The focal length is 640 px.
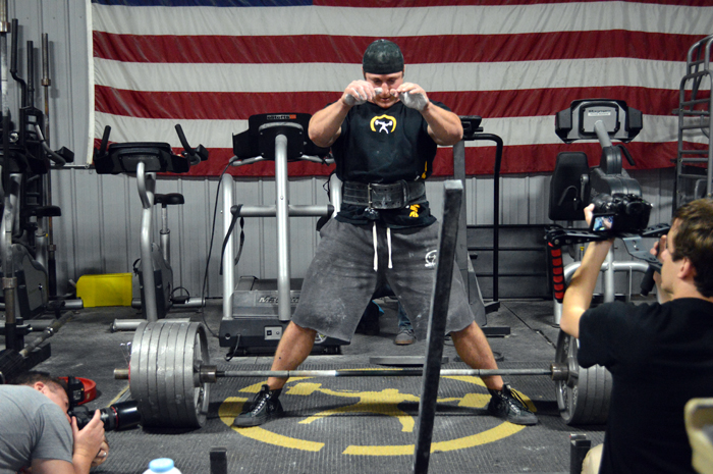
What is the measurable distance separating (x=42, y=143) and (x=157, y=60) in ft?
3.91

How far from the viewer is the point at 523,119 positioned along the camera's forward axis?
5008 mm

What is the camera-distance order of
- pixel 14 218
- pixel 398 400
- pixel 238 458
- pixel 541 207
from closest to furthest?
pixel 238 458 → pixel 398 400 → pixel 14 218 → pixel 541 207

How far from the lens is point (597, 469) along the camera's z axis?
5.24ft

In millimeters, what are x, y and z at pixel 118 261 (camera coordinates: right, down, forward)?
(-1954, 201, 5293)

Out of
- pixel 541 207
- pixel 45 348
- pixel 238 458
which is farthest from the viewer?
pixel 541 207

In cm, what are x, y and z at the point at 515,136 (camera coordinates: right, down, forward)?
(124, -78, 501)

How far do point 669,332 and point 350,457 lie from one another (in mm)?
1450

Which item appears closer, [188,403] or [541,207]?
[188,403]

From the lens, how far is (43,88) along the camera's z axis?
5.10m

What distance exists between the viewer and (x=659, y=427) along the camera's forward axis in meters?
1.20

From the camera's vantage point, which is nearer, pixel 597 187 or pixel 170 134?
pixel 597 187

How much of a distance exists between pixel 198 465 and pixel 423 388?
1.47 metres

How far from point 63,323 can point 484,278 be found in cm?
312

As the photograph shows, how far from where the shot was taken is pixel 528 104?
5.00 metres

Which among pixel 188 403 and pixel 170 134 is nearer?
pixel 188 403

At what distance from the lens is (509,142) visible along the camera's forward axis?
5020 mm

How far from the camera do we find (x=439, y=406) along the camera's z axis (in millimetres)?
2869

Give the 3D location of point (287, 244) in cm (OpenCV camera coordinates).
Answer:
(-37, 4, 351)

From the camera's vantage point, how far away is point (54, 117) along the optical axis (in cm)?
513

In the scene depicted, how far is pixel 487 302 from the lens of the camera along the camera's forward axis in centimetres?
487

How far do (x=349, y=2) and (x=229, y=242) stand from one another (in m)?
2.25

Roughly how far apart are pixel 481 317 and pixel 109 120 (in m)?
3.16
